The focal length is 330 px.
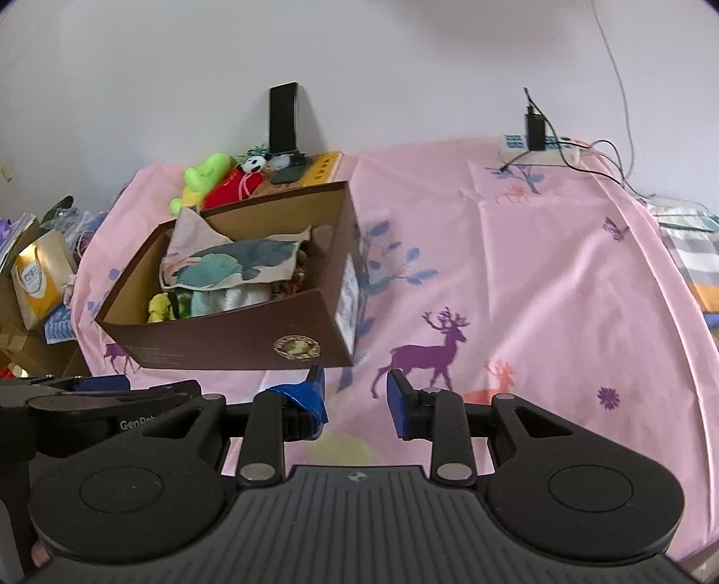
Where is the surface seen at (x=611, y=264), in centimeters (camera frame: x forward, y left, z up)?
(34.4, -32.7, 3.6)

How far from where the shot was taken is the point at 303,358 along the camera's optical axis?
12.70 inches

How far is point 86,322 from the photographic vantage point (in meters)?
0.547

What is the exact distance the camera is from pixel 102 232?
65.2cm

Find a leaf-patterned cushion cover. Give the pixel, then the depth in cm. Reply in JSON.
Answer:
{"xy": [234, 265], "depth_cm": 36.3}

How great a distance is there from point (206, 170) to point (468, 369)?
2.266ft

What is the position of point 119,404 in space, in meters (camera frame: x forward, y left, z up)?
(0.118, 0.110, -0.052)

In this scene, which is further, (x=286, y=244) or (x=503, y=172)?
(x=503, y=172)

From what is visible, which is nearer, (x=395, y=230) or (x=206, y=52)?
(x=395, y=230)

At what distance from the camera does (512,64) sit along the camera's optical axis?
1.682 ft

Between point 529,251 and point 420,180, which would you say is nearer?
point 529,251

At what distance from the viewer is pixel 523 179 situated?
519 mm

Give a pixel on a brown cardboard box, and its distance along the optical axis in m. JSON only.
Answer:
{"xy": [234, 337], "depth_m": 0.299}

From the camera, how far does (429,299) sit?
378 mm

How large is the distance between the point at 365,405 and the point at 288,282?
0.144 meters

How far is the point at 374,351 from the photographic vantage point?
0.344 meters

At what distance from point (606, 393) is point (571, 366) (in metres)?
0.048

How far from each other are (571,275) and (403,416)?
35.8 cm

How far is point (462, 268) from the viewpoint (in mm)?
401
